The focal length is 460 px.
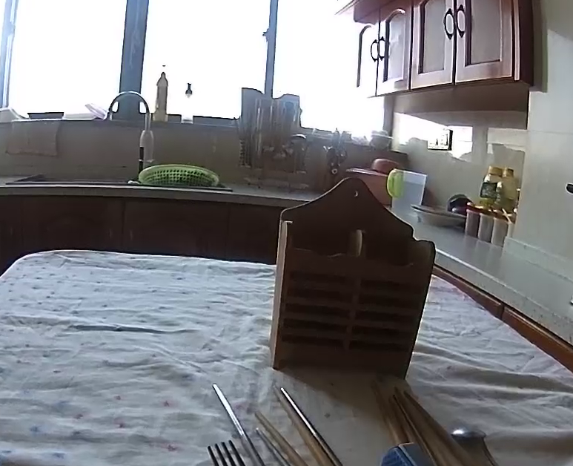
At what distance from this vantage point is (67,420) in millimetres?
280

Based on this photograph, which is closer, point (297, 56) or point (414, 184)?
point (414, 184)

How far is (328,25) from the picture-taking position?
2.22 metres

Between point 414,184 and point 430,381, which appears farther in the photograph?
point 414,184

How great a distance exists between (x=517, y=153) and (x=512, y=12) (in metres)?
0.53

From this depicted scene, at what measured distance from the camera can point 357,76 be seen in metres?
2.12

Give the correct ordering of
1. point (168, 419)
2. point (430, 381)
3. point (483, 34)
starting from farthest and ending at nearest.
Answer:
point (483, 34)
point (430, 381)
point (168, 419)

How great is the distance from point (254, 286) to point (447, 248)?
524 millimetres

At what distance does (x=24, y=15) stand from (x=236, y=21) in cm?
106.0

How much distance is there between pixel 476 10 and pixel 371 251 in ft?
3.81

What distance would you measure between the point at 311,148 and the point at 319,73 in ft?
1.82

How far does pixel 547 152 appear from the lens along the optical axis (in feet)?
3.33

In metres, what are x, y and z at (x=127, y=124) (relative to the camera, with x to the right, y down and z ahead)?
(-0.658, -0.487, 1.857)

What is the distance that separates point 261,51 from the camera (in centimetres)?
216.9

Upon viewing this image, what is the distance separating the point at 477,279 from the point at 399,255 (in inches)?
15.95

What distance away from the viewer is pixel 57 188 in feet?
4.44

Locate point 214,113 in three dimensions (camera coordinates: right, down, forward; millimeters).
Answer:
(-325, -583, 2144)

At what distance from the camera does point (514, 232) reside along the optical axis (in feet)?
3.71

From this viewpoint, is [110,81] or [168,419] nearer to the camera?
[168,419]

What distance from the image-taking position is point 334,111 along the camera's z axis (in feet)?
7.52

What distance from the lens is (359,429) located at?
33.6 cm

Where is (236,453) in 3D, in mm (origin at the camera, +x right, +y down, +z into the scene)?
(-30, 146, 280)

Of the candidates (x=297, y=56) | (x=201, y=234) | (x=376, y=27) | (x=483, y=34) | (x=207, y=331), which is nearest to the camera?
(x=207, y=331)
